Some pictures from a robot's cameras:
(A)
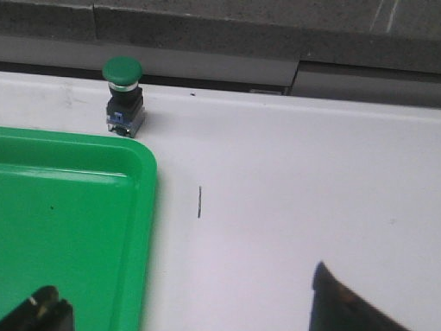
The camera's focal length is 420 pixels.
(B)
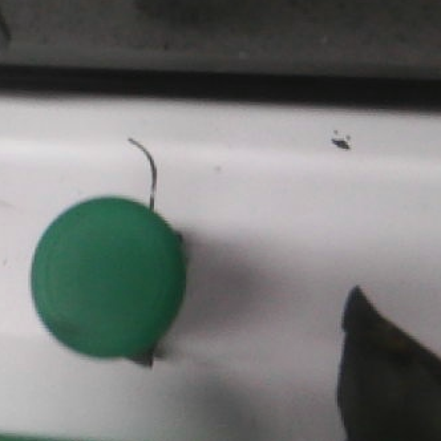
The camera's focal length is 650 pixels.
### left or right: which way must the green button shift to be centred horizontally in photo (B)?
right

